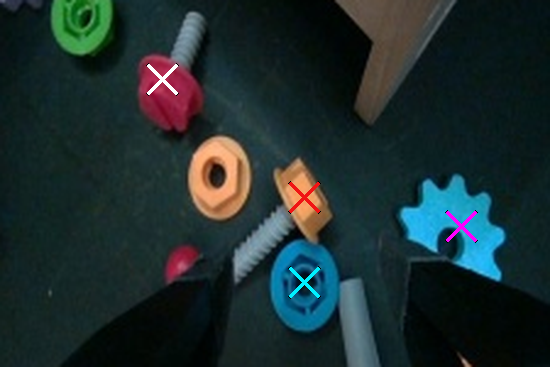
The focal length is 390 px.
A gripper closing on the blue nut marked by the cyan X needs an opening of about 3 cm.
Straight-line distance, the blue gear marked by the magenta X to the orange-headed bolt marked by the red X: 7 cm.
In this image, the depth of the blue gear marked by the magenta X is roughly 17 cm.
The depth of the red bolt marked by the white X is 15 cm.
